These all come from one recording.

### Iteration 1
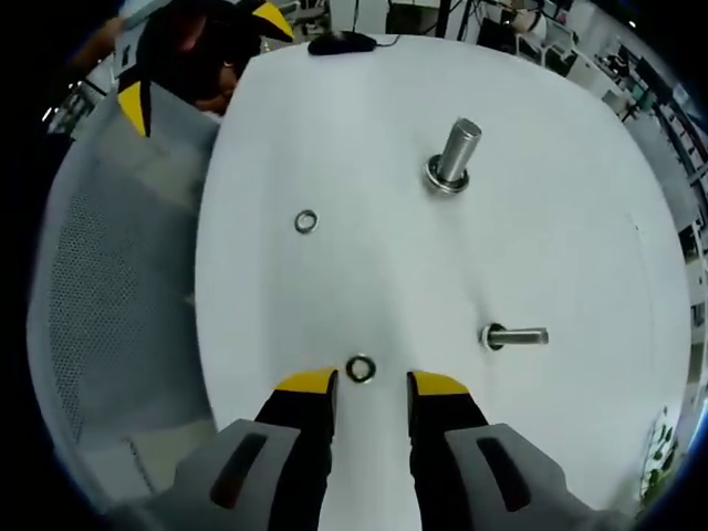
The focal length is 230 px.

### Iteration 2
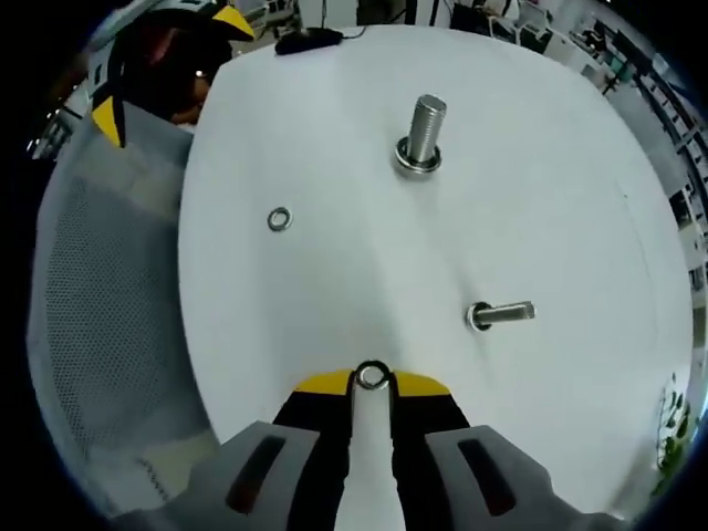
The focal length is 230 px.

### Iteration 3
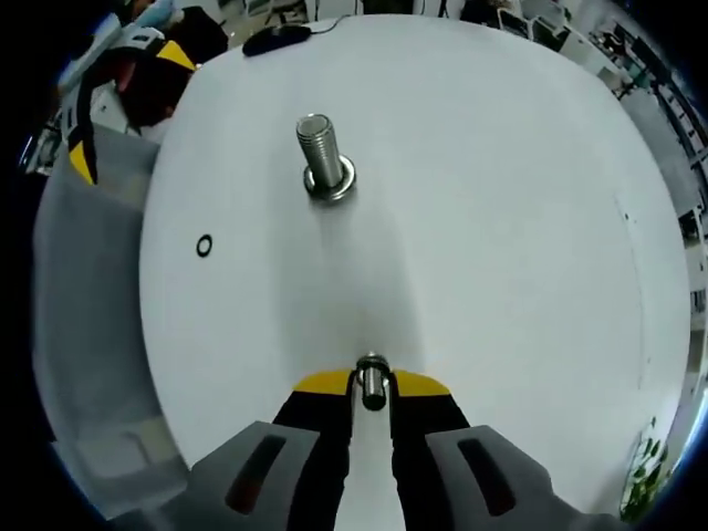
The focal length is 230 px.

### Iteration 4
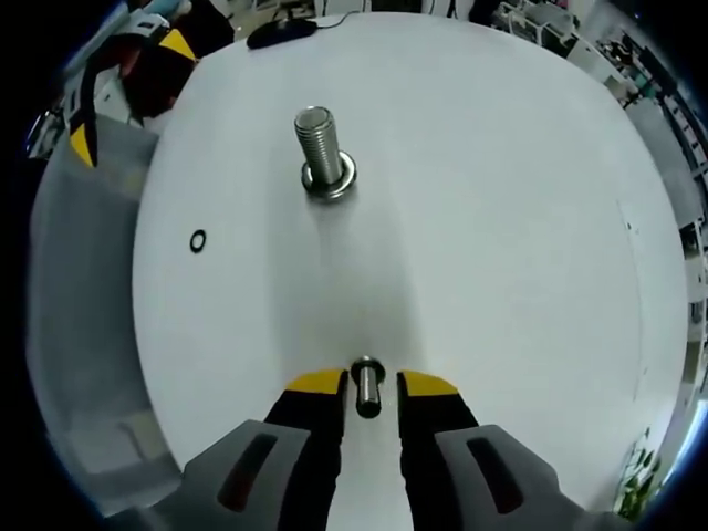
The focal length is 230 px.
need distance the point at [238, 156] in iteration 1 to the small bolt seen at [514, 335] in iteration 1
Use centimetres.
around 27.5 centimeters
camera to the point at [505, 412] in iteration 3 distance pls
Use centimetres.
around 12.6 centimeters
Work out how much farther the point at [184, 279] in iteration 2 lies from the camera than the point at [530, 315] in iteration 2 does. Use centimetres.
around 7.1 centimeters
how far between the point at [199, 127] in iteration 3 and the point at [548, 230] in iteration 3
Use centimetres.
around 37.4 centimeters
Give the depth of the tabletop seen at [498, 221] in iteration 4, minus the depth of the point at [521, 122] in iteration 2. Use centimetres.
-4.4 centimeters
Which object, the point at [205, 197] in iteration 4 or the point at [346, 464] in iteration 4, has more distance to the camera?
the point at [205, 197] in iteration 4
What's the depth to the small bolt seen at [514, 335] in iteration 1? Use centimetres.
around 11.1 centimeters
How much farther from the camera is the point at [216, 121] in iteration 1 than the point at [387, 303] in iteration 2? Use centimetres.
6.8 centimeters
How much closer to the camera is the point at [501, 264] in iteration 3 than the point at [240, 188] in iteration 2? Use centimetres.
2.8 centimeters
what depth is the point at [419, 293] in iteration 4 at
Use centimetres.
around 14.1 centimeters
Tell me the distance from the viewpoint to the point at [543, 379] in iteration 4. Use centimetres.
around 12.6 centimeters
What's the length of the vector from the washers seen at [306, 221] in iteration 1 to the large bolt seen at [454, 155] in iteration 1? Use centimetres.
around 11.5 centimeters
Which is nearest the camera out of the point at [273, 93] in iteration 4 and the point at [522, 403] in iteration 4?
the point at [522, 403] in iteration 4
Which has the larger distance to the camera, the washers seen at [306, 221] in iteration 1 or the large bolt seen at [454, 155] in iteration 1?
the washers
